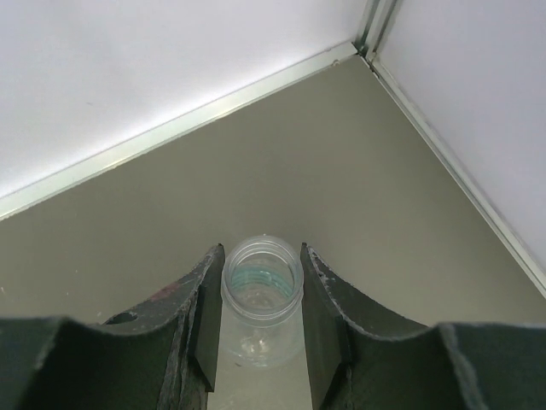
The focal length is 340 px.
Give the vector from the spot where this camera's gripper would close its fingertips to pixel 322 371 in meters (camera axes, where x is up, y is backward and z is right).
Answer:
(-0.022, 0.063, 0.017)

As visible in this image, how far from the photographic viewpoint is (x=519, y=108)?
1.039 ft

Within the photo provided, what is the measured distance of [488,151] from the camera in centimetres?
36.9

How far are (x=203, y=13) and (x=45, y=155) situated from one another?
0.749 ft

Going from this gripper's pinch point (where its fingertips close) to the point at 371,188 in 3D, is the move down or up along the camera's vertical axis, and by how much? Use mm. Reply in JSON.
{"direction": "up", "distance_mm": 42}

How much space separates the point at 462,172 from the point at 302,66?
9.42 inches

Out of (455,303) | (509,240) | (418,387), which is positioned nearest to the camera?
(418,387)

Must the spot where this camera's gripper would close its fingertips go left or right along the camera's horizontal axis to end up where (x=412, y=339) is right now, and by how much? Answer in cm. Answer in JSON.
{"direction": "right", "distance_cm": 2.1}

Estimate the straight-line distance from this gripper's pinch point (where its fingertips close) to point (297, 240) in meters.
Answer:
0.212

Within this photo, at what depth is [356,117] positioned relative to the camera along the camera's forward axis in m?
0.408

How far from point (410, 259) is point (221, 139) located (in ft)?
0.821

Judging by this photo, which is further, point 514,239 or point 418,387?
point 514,239

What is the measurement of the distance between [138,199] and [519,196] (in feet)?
1.362

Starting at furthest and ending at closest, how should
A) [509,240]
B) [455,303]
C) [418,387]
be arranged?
[509,240] → [455,303] → [418,387]

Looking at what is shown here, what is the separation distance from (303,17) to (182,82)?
0.157 m

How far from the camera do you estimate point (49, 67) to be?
0.281m

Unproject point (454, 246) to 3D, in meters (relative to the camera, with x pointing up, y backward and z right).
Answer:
(-0.042, -0.359, 0.196)

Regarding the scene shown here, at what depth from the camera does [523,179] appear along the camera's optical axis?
345 mm

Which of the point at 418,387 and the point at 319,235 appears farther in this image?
the point at 319,235

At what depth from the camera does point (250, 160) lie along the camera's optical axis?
0.387 meters

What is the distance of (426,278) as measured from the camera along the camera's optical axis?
1.141 ft

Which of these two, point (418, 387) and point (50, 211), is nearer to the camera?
point (418, 387)

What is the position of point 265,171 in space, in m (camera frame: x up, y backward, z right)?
(0.042, -0.382, -0.008)

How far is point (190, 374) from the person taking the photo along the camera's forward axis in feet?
0.248

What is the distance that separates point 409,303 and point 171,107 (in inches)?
13.54

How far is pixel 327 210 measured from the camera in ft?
1.212

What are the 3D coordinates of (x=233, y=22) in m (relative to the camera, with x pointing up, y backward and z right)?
(0.188, -0.338, -0.040)
